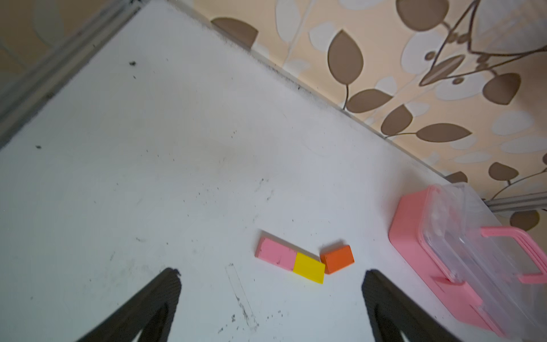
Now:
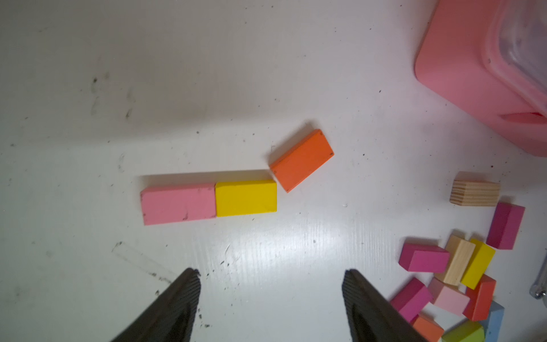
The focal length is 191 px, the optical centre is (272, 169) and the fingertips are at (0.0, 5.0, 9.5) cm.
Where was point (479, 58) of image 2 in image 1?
[416, 239]
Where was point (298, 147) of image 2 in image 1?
[338, 249]
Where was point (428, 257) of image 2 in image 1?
out of view
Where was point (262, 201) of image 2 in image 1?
[316, 274]
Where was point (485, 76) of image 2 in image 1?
[420, 249]
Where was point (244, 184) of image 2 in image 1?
[310, 258]
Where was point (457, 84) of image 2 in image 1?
[409, 250]
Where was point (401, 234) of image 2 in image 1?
out of view
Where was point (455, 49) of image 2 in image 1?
[406, 232]
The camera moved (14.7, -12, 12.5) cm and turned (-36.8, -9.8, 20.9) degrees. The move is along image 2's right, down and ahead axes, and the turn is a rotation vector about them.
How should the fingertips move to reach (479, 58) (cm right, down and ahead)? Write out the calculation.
Match in image 1: (416, 239)
Lens distortion: small, but non-square pixels can throw off triangulation
Depth ≈ 15.2 cm
Right of the camera ≈ 16.5 cm
Down from the camera ≈ -8.3 cm
Offset = (right, down, depth) - fingertips = (16.5, -8.3, 15.2) - (0.0, 5.0, 9.5) = (16.5, -13.3, 5.7) cm
If I closed now, would that point be between the fingertips? no
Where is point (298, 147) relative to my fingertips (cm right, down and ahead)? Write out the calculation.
Match in image 1: (338, 249)
Lens distortion: small
Without the rotation = (338, 249) rotated by (36.8, 9.8, -20.9) degrees = (380, 87)
Parallax in x = 380 - 298 = 82 px
Pixels from centre = 380 - 272 = 108 px
Depth = (focal length × move right - pixels from centre × move ahead) / parallax = (191 × 14.7 - 108 × 12.5) / 82 = (2807.7 - 1350) / 82 = 1457.7 / 82 = 17.8 cm
Right of the camera = (x - centre x) × depth / focal length = (298 - 272) × 17.8 / 191 = 2.4 cm
Down from the camera = (y - centre y) × depth / focal length = (147 - 169) × 17.8 / 191 = -2.1 cm
Offset = (right, down, depth) - fingertips = (2.4, -2.1, 17.8) - (0.0, 5.0, 9.5) = (2.4, -7.1, 8.3) cm
If I closed now, would that point be between the fingertips? no
